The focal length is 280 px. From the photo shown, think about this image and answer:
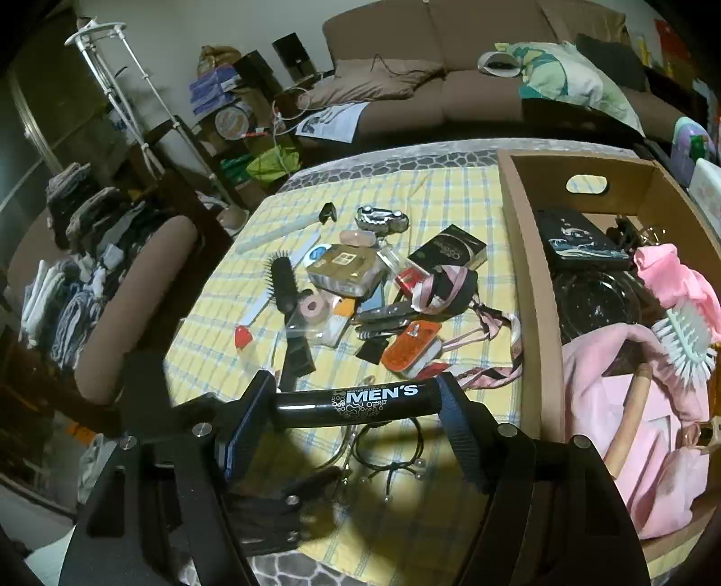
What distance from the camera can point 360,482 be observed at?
7.29 inches

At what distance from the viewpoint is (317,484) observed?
16.1cm

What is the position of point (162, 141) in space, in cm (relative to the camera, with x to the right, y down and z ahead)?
(-108.1, -89.5, 110.3)

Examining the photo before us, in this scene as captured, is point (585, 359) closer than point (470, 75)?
Yes

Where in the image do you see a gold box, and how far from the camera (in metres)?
[347,266], 0.283 metres

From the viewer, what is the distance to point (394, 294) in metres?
0.286

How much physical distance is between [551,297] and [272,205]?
0.527 m

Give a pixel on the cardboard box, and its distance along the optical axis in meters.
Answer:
(532, 293), 0.141 meters

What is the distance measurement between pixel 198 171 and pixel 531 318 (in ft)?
5.633

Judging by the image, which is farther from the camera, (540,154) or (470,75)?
(470,75)

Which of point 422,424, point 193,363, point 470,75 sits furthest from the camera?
point 470,75

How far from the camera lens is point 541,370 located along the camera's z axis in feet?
0.371

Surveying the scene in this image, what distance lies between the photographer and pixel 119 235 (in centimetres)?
66.4

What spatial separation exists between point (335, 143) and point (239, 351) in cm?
91.7

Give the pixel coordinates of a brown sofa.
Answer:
(451,68)

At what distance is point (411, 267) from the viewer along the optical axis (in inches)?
10.59

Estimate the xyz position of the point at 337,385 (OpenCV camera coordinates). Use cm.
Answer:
(-1.5, 7.9, 24.7)

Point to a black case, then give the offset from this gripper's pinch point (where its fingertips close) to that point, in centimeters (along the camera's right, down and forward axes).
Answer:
(581,239), offset (19.3, -8.8, 4.4)

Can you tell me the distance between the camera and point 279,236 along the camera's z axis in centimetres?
44.4

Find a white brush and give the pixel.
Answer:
(685, 338)

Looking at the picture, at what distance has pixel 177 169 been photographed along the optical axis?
1270mm

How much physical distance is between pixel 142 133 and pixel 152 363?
1192 millimetres
